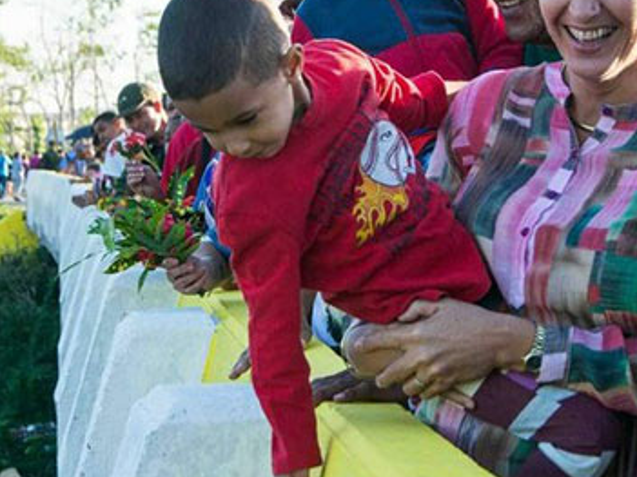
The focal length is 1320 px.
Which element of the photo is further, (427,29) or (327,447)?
(427,29)

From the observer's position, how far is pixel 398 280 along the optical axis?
109 inches

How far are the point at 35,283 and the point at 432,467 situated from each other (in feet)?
48.6

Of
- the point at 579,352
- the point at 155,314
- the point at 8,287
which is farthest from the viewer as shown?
the point at 8,287

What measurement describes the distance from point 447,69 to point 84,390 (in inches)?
163

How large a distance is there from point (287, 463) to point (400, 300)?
17.1 inches

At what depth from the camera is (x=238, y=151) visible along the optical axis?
2.74 metres

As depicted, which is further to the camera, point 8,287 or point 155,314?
point 8,287

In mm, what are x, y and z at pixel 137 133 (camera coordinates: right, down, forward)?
(-1305, -760, 9451)

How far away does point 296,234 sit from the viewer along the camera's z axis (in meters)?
2.70

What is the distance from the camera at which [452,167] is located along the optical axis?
2978 millimetres

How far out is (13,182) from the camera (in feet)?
147

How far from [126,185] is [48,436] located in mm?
4704

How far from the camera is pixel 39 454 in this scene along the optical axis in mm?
11341

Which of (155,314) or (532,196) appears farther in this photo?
(155,314)

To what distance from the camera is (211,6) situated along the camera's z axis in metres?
2.70

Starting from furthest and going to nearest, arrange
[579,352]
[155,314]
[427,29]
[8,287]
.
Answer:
1. [8,287]
2. [155,314]
3. [427,29]
4. [579,352]

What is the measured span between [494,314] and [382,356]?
28cm

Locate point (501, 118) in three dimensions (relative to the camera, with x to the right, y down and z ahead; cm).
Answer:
(38, -25, 286)

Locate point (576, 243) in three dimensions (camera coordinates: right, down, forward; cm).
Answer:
(49, 1, 258)

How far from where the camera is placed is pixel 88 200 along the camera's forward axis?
10.0 m

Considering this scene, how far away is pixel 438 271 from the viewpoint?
278 centimetres

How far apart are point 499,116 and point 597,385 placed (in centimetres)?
65
